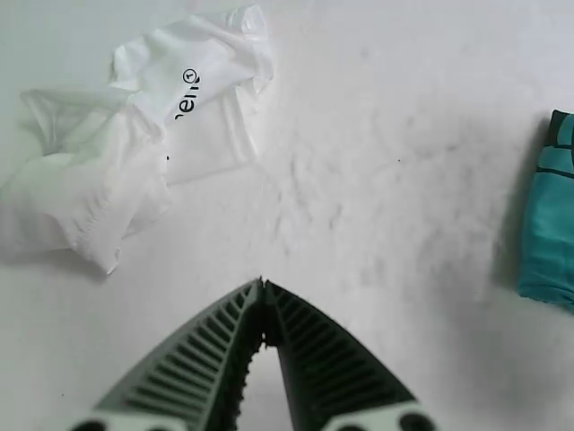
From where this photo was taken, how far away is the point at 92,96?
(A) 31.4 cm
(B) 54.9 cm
A
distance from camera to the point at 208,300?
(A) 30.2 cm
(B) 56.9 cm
A
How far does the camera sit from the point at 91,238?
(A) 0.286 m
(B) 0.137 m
A
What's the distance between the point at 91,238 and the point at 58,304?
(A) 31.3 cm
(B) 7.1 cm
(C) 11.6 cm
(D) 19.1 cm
B
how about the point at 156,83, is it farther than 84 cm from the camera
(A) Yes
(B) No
B
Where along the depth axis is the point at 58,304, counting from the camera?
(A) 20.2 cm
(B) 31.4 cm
B
